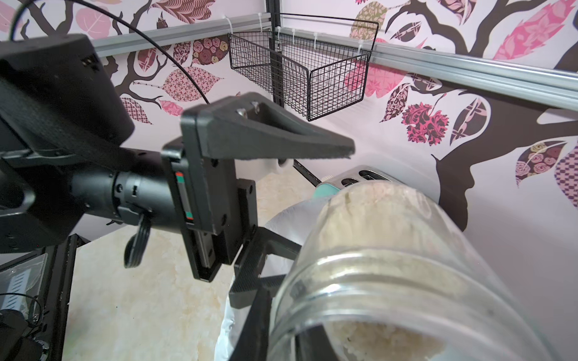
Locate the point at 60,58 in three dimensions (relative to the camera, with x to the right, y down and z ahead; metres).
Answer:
(-0.124, -0.062, 0.110)

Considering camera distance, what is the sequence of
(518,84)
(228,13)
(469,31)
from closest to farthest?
(518,84) → (469,31) → (228,13)

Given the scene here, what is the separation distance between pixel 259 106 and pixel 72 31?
0.580 metres

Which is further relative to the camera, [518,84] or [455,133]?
[455,133]

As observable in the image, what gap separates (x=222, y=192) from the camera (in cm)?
12.8

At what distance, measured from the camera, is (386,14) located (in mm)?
394

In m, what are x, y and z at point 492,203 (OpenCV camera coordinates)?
(0.360, 0.039, 0.387)

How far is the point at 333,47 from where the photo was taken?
48.1 cm

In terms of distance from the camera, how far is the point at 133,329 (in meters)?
0.446

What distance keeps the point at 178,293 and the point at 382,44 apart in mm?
667

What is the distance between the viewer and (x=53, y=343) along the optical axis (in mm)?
429

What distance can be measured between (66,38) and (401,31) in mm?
464

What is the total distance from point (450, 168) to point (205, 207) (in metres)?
0.470

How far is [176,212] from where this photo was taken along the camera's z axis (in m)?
0.127

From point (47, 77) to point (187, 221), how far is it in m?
0.099

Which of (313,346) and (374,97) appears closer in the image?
(313,346)

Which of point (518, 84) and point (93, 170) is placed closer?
point (93, 170)

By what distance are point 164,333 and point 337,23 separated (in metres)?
0.726

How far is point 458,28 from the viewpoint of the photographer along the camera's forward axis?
32.5 centimetres

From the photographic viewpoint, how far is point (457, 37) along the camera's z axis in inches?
13.00

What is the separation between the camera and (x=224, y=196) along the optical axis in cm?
13.2

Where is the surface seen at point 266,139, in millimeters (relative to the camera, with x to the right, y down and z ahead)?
(-12, -20, 107)

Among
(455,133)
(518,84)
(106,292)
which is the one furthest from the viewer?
(106,292)
